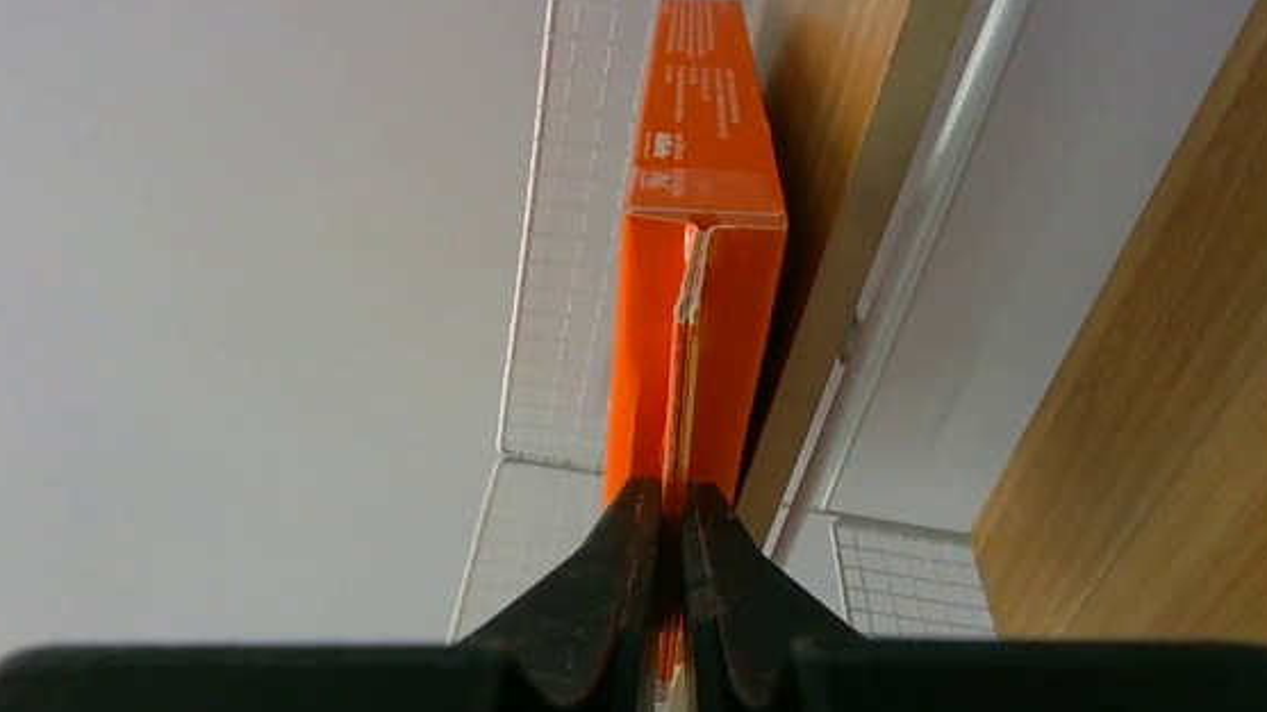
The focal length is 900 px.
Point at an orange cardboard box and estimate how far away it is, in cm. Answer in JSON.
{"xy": [704, 230], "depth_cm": 12.3}
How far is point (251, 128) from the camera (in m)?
0.349
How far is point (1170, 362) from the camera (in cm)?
30.9
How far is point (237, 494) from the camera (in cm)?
46.2
